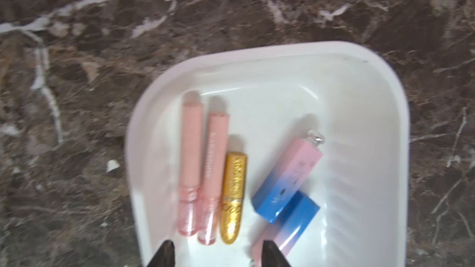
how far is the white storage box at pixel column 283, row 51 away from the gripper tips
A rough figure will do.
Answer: 0.10 m
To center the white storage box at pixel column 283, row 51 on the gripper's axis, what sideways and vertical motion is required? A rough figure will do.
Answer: 0.03 m right and 0.07 m up
